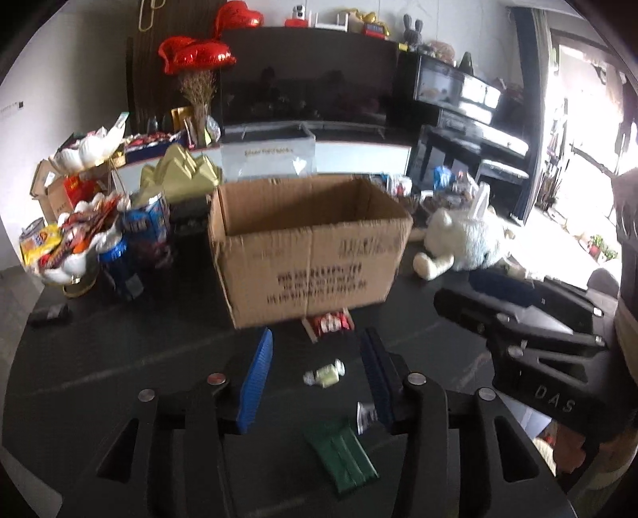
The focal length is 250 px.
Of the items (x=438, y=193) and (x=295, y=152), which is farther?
(x=438, y=193)

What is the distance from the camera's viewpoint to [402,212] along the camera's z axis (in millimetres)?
297

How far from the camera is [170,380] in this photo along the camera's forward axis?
25.5cm

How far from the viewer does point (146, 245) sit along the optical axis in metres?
0.35

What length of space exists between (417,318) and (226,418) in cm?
35.0

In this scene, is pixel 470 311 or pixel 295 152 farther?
pixel 295 152

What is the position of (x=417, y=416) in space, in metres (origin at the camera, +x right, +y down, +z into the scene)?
(0.031, 0.044, 0.060)

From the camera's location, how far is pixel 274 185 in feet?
1.14

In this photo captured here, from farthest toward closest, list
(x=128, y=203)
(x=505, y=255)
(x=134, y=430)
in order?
(x=505, y=255), (x=128, y=203), (x=134, y=430)

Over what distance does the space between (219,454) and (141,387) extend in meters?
0.30

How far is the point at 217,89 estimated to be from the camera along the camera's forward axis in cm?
113.3

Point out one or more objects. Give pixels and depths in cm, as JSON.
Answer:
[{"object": "dark table", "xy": [120, 359], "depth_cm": 25.9}, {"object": "pale wrapped candy", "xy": [324, 373], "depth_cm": 27.6}, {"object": "cardboard box", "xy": [307, 255], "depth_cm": 26.3}, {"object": "green packet", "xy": [343, 454], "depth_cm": 20.3}]

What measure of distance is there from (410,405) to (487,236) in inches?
18.80

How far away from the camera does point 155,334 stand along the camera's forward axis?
301 millimetres

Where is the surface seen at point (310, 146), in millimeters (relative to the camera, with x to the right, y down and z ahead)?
(-13, -266, 478)

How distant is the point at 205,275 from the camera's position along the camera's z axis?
15.68 inches

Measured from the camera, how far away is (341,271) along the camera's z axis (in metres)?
0.30

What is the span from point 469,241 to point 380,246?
0.25 m
